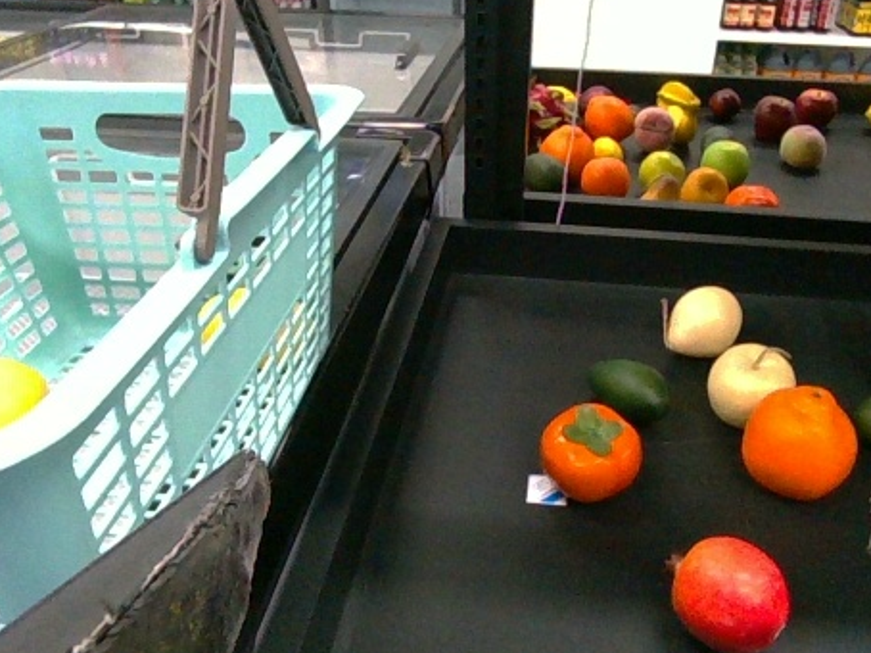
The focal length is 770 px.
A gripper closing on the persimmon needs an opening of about 8 cm.
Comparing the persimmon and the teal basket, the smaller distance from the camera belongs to the teal basket.
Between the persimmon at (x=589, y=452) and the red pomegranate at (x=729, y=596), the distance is 17 cm.
